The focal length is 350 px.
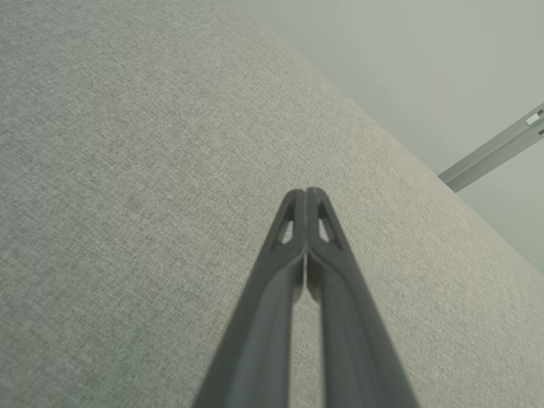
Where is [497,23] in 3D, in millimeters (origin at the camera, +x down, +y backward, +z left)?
(-330, -572, -412)

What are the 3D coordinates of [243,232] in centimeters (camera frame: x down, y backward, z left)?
(1.6, -20.6, 1.6)

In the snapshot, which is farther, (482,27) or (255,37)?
(482,27)

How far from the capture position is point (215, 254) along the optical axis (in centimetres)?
18.9

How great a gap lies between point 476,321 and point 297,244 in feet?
0.916

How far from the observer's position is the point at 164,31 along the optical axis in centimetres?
27.5

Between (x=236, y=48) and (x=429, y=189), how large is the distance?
0.268m

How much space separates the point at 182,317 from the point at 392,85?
677 mm

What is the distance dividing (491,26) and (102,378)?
0.753m

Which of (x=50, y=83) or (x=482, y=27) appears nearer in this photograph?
(x=50, y=83)

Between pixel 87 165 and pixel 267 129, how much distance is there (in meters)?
0.135

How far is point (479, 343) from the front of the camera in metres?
0.272

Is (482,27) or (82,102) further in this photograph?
(482,27)

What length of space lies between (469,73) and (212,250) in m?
0.677

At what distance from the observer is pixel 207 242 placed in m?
0.190

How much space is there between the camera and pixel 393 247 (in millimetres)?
276

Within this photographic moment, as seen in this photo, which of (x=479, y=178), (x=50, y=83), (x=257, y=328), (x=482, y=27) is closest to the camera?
(x=257, y=328)

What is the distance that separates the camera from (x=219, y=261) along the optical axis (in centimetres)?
18.8

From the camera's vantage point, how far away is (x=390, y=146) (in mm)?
407

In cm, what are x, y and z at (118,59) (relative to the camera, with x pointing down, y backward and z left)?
(-9.7, -22.8, 10.2)

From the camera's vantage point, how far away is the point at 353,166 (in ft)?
1.029

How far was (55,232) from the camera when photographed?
0.509 ft

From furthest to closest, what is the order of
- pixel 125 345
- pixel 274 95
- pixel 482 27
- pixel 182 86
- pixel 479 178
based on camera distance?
pixel 479 178 > pixel 482 27 > pixel 274 95 > pixel 182 86 > pixel 125 345
